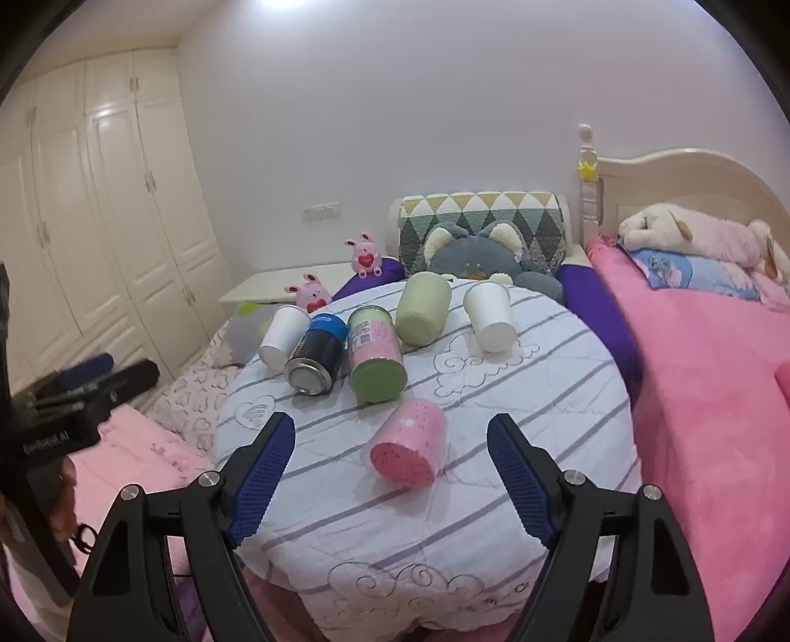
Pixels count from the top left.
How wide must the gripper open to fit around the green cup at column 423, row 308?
approximately 7.2 centimetres
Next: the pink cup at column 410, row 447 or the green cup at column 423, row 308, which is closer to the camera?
the pink cup
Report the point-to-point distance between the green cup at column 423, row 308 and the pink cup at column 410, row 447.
approximately 23.1 centimetres
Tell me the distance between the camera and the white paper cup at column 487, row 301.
approximately 39.2 centimetres
